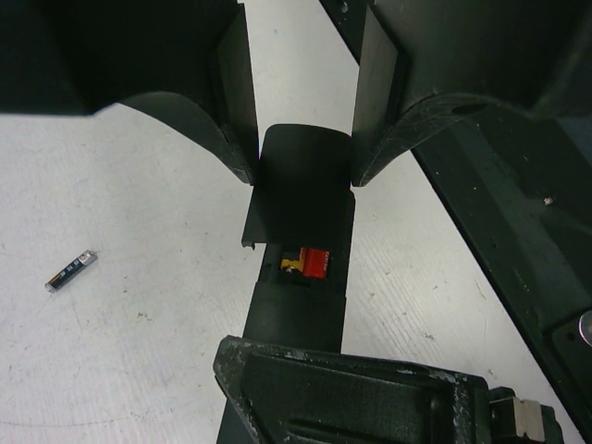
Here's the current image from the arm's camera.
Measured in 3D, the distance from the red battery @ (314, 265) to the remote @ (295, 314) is 22 millimeters.
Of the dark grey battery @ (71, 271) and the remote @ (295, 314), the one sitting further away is the dark grey battery.
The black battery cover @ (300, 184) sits 139 millimeters from the camera.
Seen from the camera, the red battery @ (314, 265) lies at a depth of 149 millimeters.
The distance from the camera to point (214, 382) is 276 millimeters.
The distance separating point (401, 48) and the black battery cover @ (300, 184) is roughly 77 millimeters.
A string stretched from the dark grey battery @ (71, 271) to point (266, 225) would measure 237 millimeters.
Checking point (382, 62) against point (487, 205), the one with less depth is point (382, 62).
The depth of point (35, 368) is 280 millimeters.
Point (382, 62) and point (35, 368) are 334 millimeters apart.
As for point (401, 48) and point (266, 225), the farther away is point (266, 225).
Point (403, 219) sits 310 millimeters from the camera.
